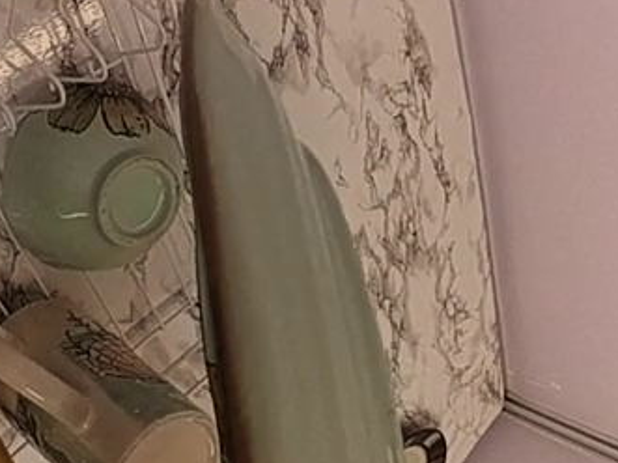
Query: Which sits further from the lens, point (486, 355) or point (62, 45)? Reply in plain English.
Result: My answer is point (486, 355).
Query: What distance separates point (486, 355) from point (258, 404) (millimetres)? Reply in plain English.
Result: approx 941 millimeters
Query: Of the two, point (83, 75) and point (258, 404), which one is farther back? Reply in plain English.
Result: Farther: point (83, 75)
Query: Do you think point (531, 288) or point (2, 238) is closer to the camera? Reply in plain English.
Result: Point (2, 238), it seems.
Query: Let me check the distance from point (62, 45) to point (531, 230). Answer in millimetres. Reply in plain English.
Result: Looks like 631 millimeters.
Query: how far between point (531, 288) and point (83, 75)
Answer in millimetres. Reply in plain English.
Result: Roughly 698 millimeters.
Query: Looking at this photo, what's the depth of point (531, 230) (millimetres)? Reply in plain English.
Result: Somewhere near 793 millimeters.
